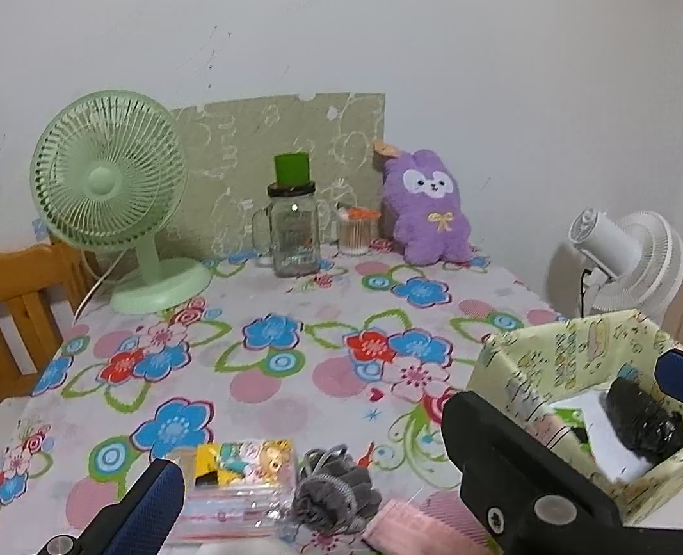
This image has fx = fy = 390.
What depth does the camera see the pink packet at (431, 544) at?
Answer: 0.208m or so.
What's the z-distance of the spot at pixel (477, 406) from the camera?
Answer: Depth: 0.085m.
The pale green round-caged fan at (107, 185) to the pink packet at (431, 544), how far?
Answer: The distance is about 0.489m.
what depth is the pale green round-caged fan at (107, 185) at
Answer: Maybe 0.408m.
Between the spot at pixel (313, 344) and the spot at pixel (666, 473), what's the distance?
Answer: The distance is about 0.369m.
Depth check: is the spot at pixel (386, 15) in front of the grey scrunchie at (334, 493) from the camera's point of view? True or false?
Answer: false
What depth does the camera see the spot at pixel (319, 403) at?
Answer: Close to 0.354m.
